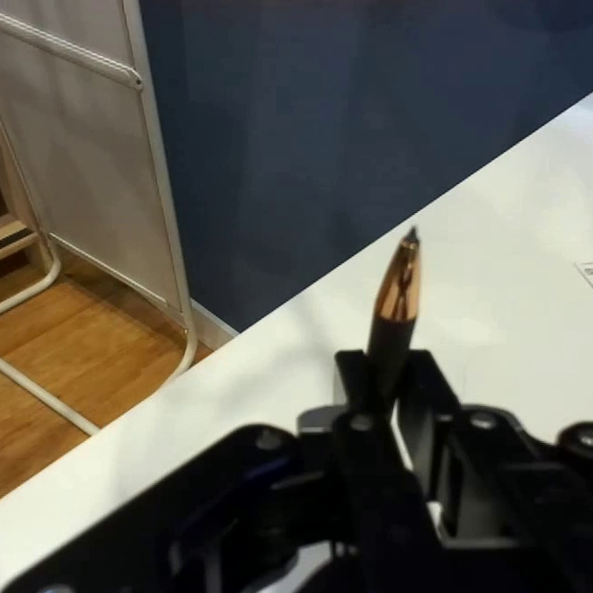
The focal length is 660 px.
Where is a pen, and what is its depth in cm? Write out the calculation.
Location: (396, 293)
Edge pixels: (373, 306), (417, 317)
Span in the image = √((417 − 373)² + (317 − 306)²) = 45 px
True span ≈ 1.0 cm
Depth = focal length × true span ÷ span in the image = 660 × 1.0 ÷ 45 = 14.7 cm
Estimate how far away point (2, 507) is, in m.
0.238
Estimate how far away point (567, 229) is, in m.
0.393
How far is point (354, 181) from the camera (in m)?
0.870
